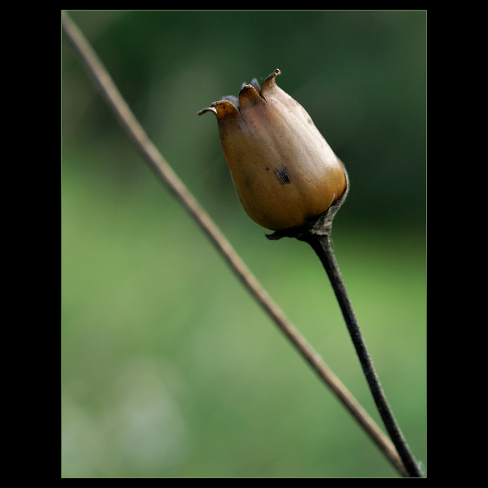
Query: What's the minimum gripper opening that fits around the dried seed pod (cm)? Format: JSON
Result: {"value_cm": 0.8}
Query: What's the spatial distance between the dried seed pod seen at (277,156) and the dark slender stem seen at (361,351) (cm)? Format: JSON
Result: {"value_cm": 1.8}
